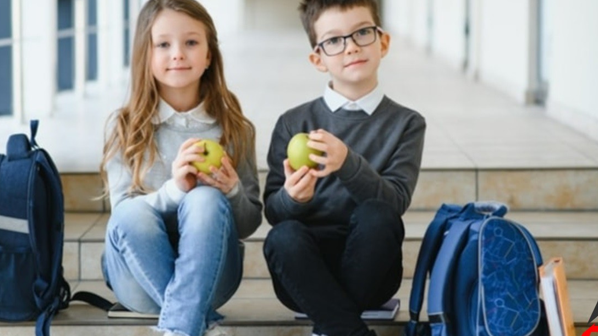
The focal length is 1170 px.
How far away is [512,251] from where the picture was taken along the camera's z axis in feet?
9.15

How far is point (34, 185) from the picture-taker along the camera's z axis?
3056 mm

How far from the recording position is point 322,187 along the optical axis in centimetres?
305

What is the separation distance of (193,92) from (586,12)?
288 centimetres

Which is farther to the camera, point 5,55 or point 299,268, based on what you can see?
point 5,55

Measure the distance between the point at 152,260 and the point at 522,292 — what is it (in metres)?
0.91

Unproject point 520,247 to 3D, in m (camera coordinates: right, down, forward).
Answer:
(0.53, 0.19, 2.79)

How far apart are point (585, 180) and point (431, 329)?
1.49 m

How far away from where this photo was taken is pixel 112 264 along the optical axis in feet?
9.97

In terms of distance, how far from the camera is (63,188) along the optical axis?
4.10m

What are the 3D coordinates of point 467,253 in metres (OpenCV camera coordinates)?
(0.41, 0.21, 2.83)

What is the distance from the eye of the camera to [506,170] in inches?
165

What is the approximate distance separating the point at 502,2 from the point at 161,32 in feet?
18.9

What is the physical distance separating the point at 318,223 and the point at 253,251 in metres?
0.69

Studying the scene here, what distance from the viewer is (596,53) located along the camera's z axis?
5292 mm

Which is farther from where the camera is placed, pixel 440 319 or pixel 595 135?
pixel 595 135

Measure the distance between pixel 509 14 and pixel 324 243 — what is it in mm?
5492

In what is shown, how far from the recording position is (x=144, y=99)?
3.09 m

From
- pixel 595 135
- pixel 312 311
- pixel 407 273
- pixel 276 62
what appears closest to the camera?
pixel 312 311

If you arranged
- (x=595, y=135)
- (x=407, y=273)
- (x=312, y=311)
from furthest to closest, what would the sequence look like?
(x=595, y=135) → (x=407, y=273) → (x=312, y=311)

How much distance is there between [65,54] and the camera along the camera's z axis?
786 centimetres

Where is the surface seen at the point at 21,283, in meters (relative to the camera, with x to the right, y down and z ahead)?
(-0.73, 0.30, 3.07)

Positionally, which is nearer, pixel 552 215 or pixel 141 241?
pixel 141 241
